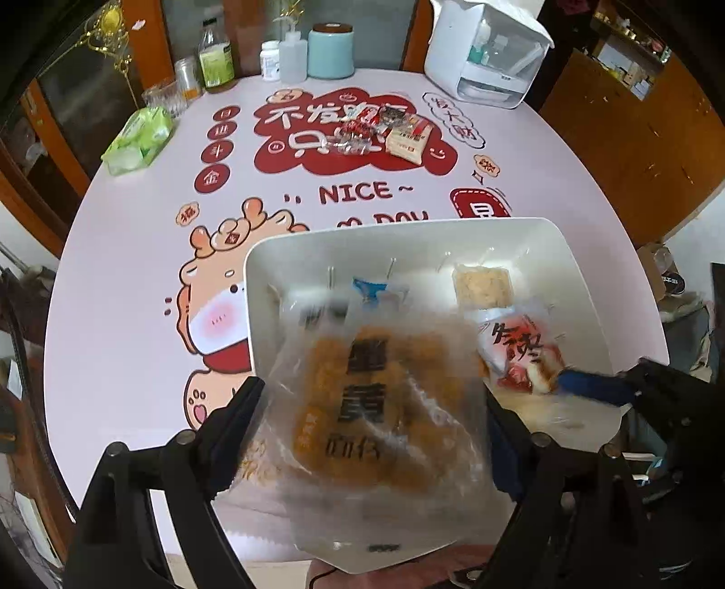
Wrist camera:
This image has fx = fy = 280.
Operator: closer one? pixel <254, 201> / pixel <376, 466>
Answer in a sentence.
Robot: Looking at pixel <254, 201> and pixel <376, 466>, the camera sits closer to pixel <376, 466>.
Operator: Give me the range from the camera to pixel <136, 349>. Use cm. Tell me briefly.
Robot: Pixel <136, 349> appears at a camera distance of 23.2 cm.
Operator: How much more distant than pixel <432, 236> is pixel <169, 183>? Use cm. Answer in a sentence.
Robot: Along the optical axis, pixel <169, 183> lies beyond pixel <432, 236> by 7.7 cm.
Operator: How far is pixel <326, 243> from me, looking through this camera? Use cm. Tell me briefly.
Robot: The camera sees pixel <326, 243> at a depth of 21.9 cm.
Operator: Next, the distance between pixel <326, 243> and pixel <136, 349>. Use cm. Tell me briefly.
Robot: The Euclidean distance from pixel <326, 243> to pixel <136, 349> measures 24.2 cm.
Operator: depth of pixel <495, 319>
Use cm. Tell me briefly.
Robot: Along the camera's viewing axis, pixel <495, 319> is 23.5 cm out.
